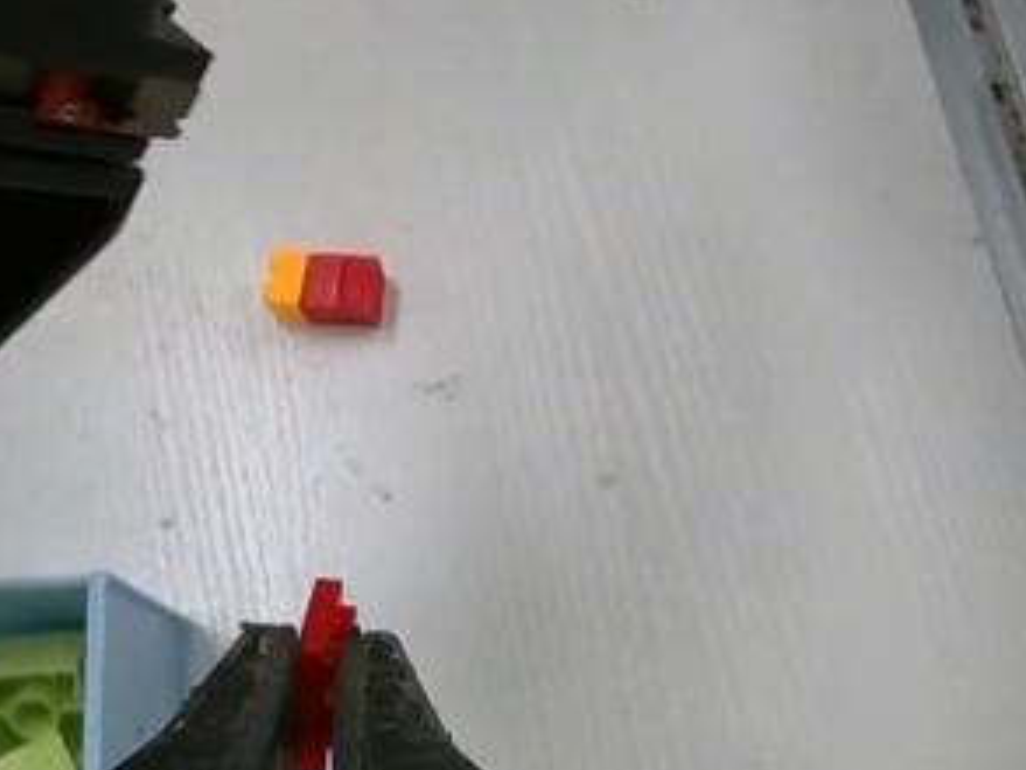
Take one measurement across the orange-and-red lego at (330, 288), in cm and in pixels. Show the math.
True span ~ 3.5 cm
Endpoints: (264, 284), (386, 293)
Apparent span = sqrt((386 - 264)**2 + (293 - 284)**2) = 122 px
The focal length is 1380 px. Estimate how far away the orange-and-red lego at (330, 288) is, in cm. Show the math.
Distance from the camera = focal length * true span / apparent span = 1380 * 3.5 / 122 = 39.6 cm
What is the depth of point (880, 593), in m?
0.359
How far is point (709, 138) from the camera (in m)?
0.395
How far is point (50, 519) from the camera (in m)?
0.397
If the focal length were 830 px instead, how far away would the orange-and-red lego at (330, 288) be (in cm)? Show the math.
Distance from the camera = focal length * true span / apparent span = 830 * 3.5 / 122 = 23.8 cm
